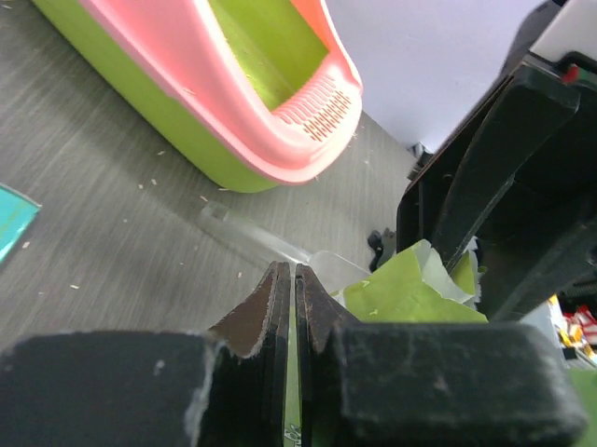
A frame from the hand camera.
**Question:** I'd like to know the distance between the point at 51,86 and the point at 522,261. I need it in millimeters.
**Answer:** Approx. 363 mm

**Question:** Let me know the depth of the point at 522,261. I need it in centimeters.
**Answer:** Approx. 16.3 cm

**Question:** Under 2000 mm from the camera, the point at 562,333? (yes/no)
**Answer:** Yes

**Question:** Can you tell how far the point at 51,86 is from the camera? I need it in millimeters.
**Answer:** Approx. 303 mm

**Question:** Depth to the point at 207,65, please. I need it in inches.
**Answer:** Approx. 10.7 in

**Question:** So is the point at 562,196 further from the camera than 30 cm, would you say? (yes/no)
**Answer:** No

